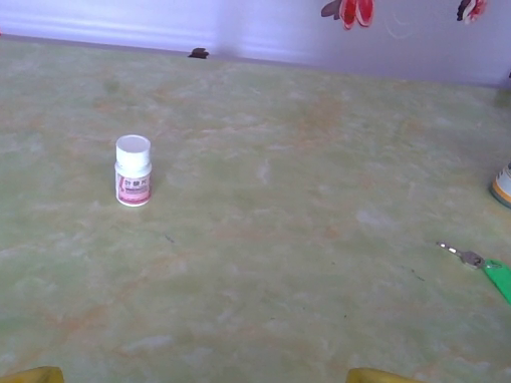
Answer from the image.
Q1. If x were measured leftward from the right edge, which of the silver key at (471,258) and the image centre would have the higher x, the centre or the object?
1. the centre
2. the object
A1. 1

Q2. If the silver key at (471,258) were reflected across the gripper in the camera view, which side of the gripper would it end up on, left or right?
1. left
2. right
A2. 1

